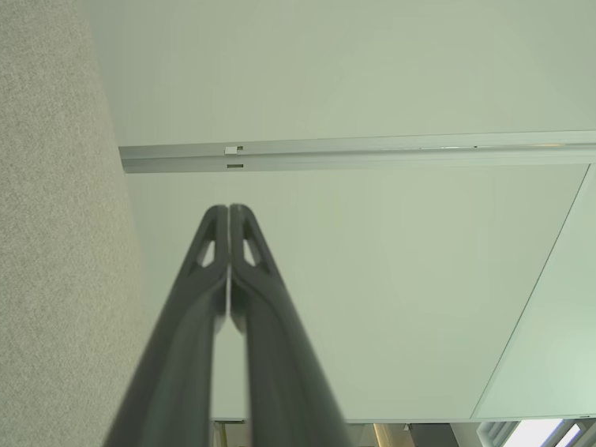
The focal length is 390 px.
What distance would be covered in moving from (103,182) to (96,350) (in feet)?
0.50

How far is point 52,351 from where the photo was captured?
0.797 feet

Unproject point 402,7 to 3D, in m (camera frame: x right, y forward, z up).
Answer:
(0.148, 0.567, 0.309)

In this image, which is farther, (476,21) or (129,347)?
(476,21)

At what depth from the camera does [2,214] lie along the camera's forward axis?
0.616 feet

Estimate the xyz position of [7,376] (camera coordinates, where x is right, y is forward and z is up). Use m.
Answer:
(-0.162, 0.193, -0.088)

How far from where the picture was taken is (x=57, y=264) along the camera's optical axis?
0.25 m

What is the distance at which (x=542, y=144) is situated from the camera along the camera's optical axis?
2.370 feet

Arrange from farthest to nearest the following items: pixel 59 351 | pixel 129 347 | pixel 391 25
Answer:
1. pixel 391 25
2. pixel 129 347
3. pixel 59 351

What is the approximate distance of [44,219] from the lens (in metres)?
0.23

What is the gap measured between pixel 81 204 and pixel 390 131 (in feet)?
1.76

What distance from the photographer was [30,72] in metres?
0.22

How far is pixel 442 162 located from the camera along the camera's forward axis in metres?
0.74

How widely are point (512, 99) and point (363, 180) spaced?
10.19 inches

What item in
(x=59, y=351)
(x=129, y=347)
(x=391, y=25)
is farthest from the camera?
(x=391, y=25)

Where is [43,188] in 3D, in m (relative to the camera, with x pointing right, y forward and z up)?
(-0.169, 0.230, 0.023)

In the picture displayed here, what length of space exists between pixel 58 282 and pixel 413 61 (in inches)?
22.89

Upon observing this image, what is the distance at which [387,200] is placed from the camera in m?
0.79

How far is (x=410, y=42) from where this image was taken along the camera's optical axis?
0.60 meters

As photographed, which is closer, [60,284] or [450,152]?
[60,284]

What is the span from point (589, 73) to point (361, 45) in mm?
339

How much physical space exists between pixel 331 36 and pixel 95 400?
568 mm

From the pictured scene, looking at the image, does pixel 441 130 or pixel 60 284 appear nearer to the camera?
pixel 60 284
